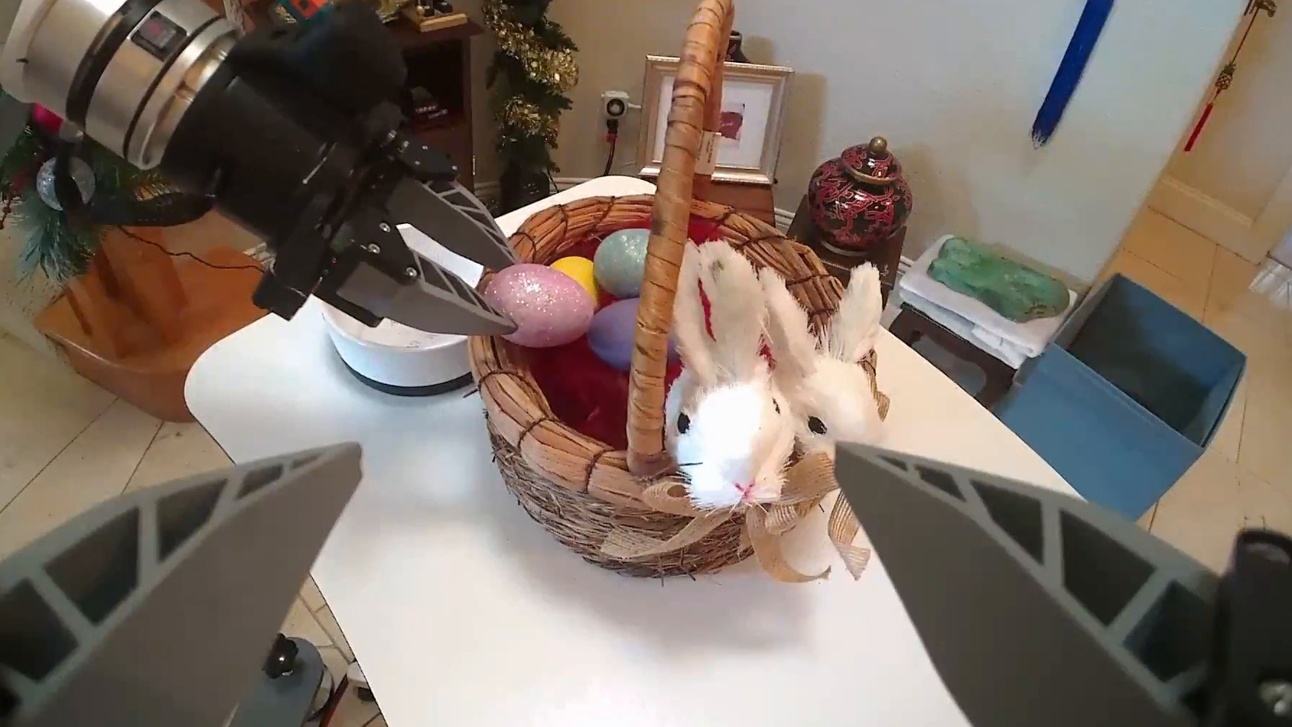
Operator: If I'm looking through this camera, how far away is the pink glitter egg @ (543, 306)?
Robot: roughly 13 inches
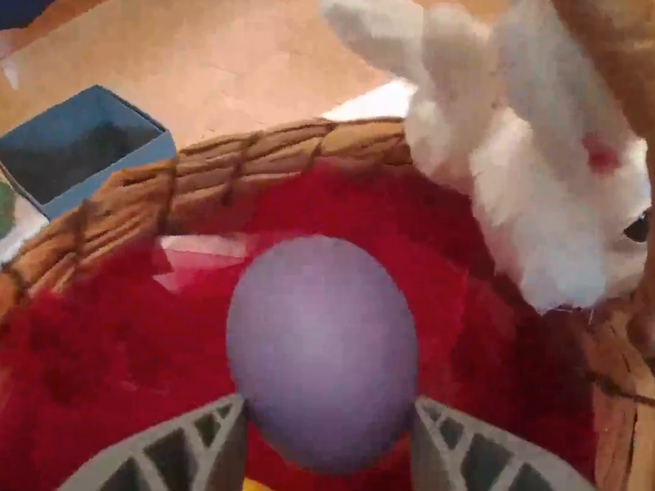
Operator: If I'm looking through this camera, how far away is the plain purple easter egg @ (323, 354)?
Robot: roughly 5 inches
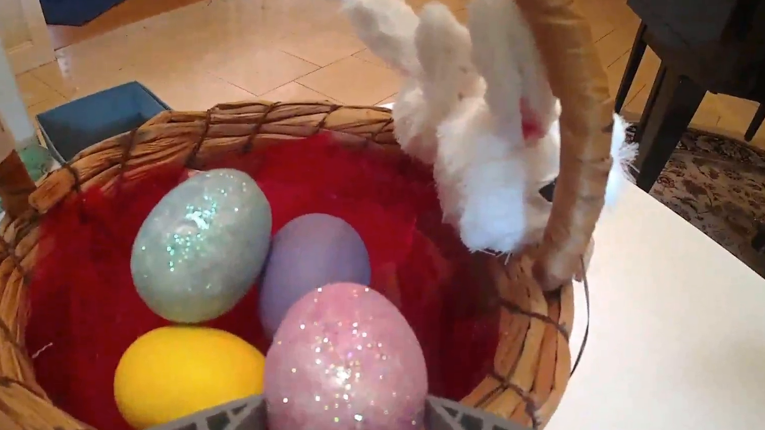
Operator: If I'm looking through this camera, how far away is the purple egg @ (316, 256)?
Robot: roughly 7 inches
